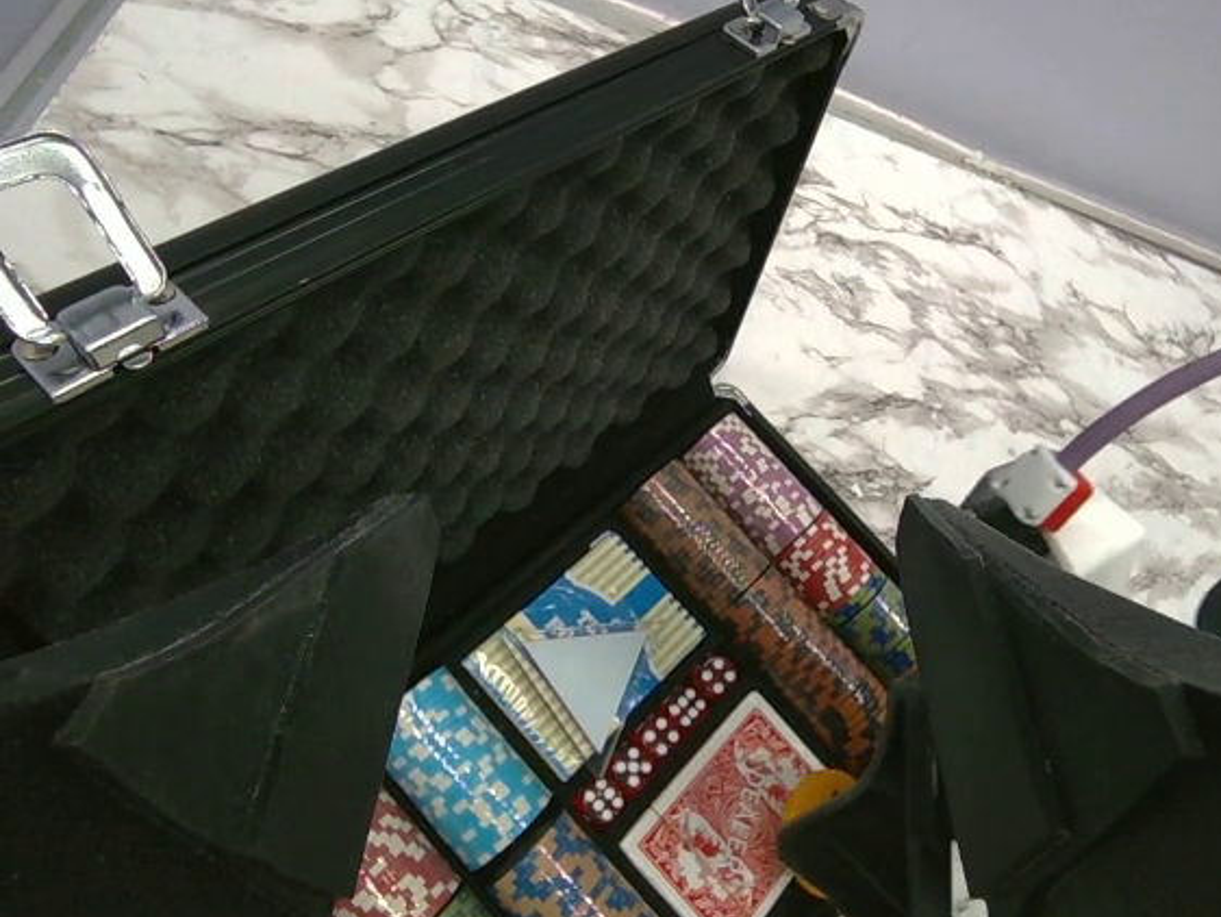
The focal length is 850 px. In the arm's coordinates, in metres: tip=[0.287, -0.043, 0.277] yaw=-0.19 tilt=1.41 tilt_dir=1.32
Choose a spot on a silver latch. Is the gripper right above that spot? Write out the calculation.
Silver latch: at (114, 329)
Going straight down, the gripper lands at: (479, 724)
Offset right in the picture ≈ -0.096 m
Offset up in the picture ≈ 0.027 m
Picture right, in the arm's axes = (cos(yaw), sin(yaw)) = (cos(-0.19), sin(-0.19)) = (0.982, -0.189)
Picture up, in the arm's axes = (-sin(yaw), cos(yaw)) = (0.189, 0.982)
Move = offset right · picture right + offset up · picture up = -0.096 · (0.982, -0.189) + 0.027 · (0.189, 0.982) = (-0.089, 0.045) m
Goal = tip + move = (0.287, -0.043) + (-0.089, 0.045) = (0.198, 0.002) m
Length of the move = √((-0.089)² + 0.045²) = 0.100 m
Lined up (within 0.02 m)? 0.100 ≥ 0.02, so no
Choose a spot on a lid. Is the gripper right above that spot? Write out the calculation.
Lid: at (470, 318)
Going straight down, the gripper lands at: (479, 724)
Offset right in the picture ≈ -0.033 m
Offset up in the picture ≈ 0.089 m
Picture right, in the arm's axes = (cos(yaw), sin(yaw)) = (cos(-0.19), sin(-0.19)) = (0.982, -0.189)
Picture up, in the arm's axes = (-sin(yaw), cos(yaw)) = (0.189, 0.982)
Move = offset right · picture right + offset up · picture up = -0.033 · (0.982, -0.189) + 0.089 · (0.189, 0.982) = (-0.016, 0.094) m
Goal = tip + move = (0.287, -0.043) + (-0.016, 0.094) = (0.271, 0.051) m
Length of the move = √((-0.016)² + 0.094²) = 0.095 m
Lined up (within 0.02 m)? 0.095 ≥ 0.02, so no
